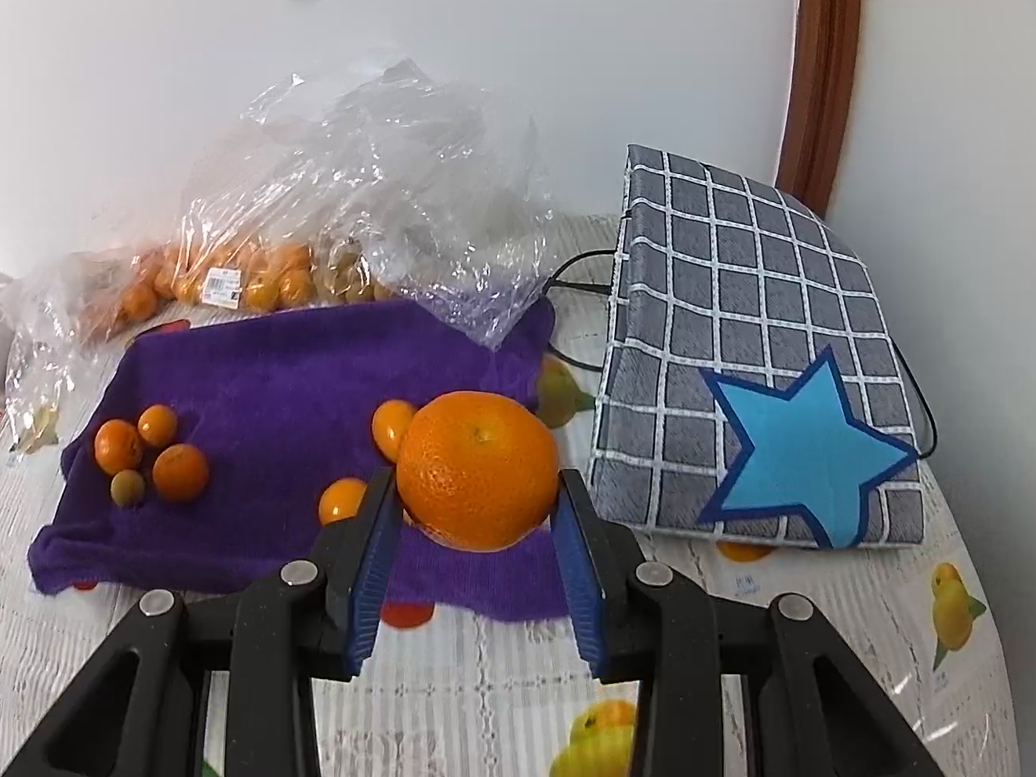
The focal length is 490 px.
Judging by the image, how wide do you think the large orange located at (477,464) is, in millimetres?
Approximately 37 mm
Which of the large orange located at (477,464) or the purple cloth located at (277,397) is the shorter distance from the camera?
The large orange
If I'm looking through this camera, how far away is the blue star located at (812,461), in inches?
Approximately 9.4 in
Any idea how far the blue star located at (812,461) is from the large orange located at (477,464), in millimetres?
Approximately 251 mm
